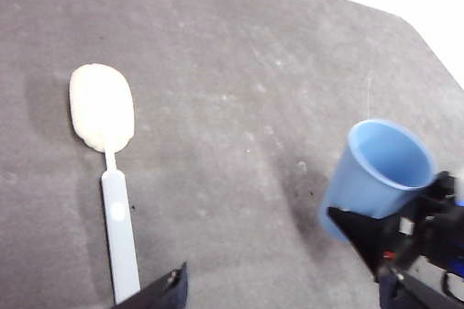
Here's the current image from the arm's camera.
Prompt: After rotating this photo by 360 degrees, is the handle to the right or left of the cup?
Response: Left.

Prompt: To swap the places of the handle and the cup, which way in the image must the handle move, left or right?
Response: Right.

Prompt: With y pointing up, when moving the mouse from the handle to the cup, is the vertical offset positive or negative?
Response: Positive.

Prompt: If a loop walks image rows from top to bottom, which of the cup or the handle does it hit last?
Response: The handle.

